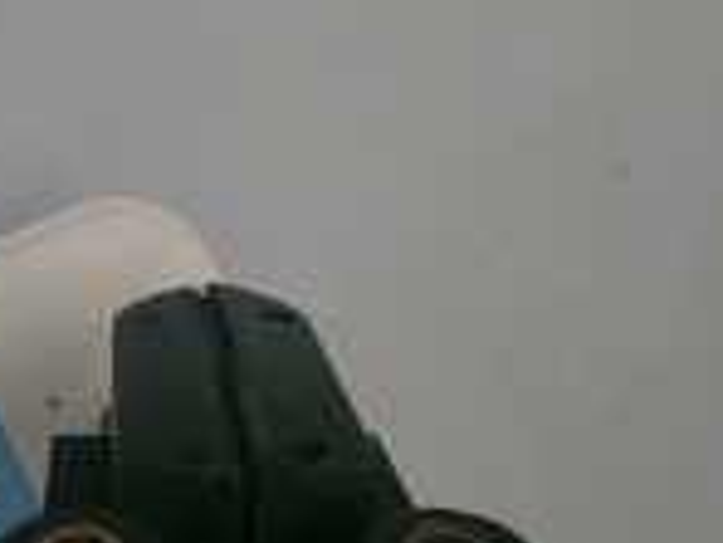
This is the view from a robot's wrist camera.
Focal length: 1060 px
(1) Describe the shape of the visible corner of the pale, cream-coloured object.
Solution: Its visible corner is smoothly rounded.
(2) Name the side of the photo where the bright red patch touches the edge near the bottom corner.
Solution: The patch on the left is blue, not red.
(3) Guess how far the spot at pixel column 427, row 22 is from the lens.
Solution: Roughly 18.1 centimetres.
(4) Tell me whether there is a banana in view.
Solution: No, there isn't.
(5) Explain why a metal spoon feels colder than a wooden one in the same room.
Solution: Metal conducts heat away from your hand faster than wood does.
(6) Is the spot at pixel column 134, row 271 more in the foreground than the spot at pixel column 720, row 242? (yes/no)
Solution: Yes.
